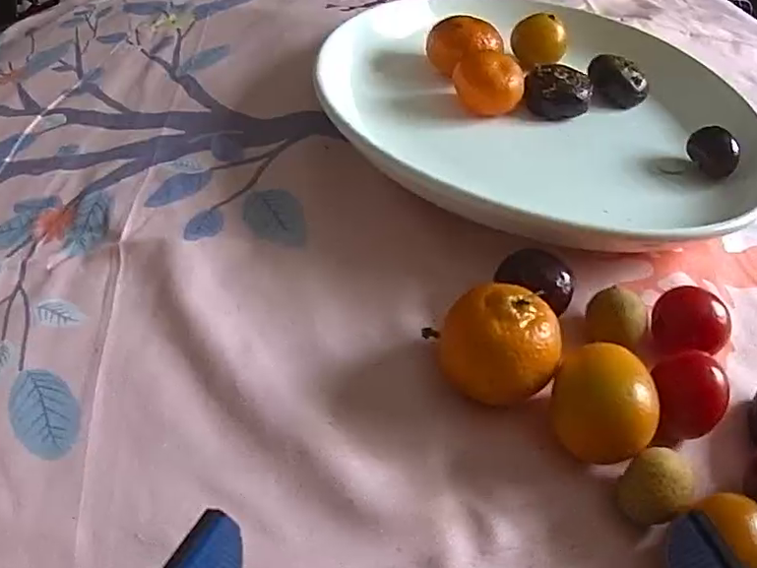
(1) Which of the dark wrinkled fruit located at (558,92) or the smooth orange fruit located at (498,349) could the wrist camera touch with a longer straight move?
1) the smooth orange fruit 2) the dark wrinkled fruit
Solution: 2
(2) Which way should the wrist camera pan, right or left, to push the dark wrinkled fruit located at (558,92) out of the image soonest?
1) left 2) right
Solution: 1
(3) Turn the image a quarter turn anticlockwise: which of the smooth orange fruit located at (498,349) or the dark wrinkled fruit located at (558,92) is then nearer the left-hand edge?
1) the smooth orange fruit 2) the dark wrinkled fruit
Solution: 2
